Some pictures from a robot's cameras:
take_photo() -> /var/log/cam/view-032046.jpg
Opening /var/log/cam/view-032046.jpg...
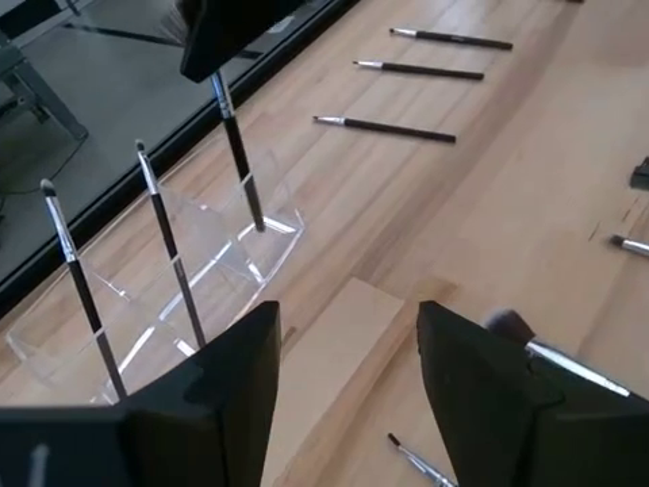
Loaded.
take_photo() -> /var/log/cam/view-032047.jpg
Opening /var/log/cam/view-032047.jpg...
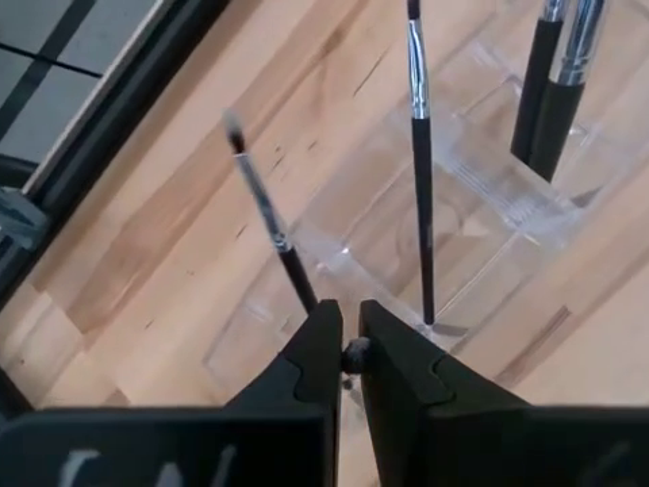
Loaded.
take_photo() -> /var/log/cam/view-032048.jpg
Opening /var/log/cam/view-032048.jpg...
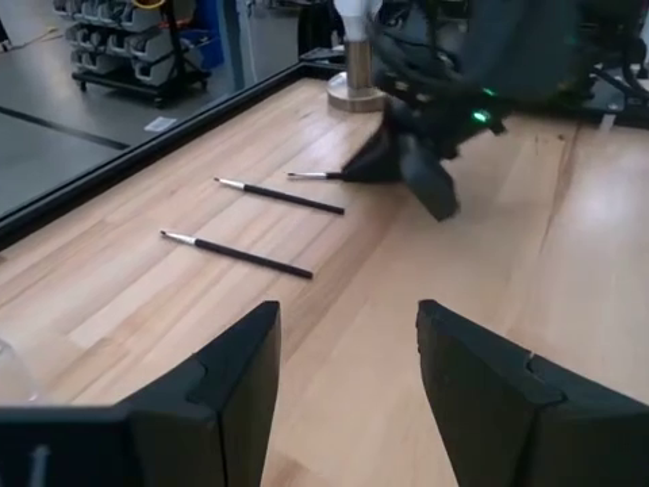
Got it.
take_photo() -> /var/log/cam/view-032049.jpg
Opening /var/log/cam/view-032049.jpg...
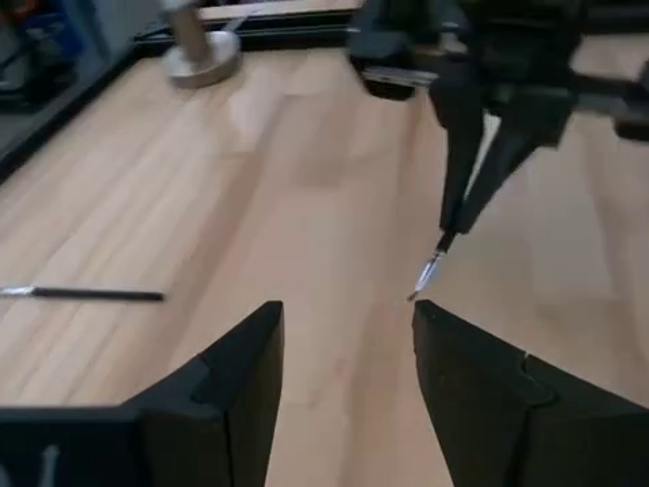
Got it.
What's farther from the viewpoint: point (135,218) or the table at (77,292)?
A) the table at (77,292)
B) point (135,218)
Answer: B
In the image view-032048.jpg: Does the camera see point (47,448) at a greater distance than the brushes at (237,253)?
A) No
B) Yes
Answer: A
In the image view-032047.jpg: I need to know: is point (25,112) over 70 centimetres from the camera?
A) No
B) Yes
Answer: B
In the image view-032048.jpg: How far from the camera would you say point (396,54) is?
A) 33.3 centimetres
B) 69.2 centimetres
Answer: A
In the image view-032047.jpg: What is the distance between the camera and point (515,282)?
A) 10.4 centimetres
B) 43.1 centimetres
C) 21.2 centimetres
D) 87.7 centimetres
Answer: C
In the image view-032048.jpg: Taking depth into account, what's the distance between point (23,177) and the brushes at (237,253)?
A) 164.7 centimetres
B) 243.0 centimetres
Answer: B
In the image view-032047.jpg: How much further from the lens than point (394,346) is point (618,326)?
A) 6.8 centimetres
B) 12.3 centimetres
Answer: B
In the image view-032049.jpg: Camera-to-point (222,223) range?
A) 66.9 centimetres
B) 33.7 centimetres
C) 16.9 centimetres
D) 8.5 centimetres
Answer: B
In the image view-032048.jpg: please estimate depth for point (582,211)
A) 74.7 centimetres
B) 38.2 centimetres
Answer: B
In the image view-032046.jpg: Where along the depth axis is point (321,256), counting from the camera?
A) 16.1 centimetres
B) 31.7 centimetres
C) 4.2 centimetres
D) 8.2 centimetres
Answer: B
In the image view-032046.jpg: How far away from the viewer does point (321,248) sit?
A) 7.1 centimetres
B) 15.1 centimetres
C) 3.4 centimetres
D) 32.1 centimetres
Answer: D
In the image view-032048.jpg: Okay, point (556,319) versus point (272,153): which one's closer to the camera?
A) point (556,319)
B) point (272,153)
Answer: A
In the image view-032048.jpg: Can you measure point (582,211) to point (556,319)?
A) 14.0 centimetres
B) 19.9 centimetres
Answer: A
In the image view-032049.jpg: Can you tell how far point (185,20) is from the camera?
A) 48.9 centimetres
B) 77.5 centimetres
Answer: A
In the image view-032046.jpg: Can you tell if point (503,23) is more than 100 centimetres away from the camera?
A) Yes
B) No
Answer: B
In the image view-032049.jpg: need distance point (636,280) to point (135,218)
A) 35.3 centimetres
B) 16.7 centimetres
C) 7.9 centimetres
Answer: A
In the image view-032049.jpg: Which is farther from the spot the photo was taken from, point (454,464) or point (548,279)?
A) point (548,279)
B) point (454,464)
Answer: A
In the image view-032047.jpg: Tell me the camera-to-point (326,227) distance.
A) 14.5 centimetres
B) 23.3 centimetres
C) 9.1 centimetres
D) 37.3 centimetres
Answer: B
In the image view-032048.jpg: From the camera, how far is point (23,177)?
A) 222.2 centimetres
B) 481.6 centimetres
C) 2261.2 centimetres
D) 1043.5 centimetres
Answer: A
